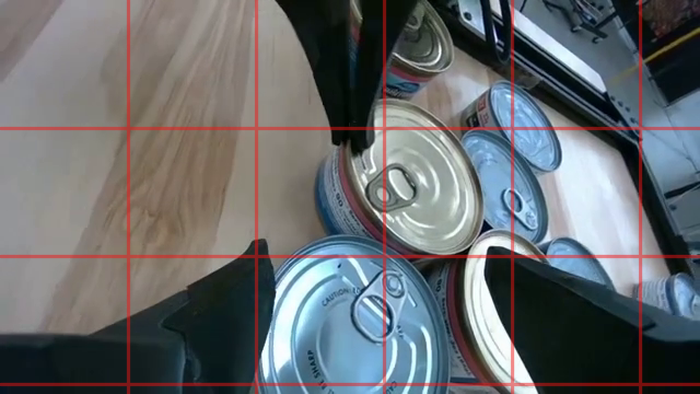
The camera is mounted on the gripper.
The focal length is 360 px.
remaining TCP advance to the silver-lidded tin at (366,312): 0.023 m
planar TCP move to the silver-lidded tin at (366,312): Left: 0.006 m; down: 0.038 m
